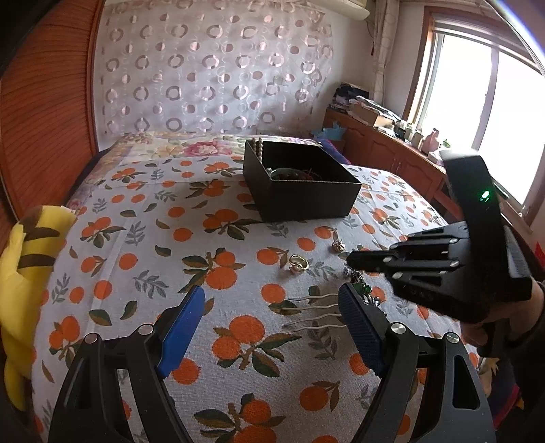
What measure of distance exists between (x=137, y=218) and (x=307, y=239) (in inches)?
8.08

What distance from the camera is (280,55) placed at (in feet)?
4.826

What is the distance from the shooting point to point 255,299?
0.172m

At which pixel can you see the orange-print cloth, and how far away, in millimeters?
[238, 218], 247 millimeters

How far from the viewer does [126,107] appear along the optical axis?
1.350 m

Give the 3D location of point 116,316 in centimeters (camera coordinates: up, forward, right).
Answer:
(-7.0, 12.8, -13.0)

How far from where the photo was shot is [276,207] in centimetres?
23.4

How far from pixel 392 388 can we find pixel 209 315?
14.2 cm

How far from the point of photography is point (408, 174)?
1.252 m

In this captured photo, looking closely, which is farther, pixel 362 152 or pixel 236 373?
pixel 362 152

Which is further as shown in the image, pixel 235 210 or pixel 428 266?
pixel 235 210

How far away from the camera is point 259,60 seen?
147.4cm

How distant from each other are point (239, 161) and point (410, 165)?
1406 millimetres

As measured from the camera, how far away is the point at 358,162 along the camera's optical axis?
172.3 cm

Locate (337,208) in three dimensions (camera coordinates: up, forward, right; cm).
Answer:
(3.2, 26.7, 8.6)

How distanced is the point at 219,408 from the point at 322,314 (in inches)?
4.52

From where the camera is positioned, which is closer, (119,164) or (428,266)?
(428,266)

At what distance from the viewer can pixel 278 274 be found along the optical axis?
0.642 ft
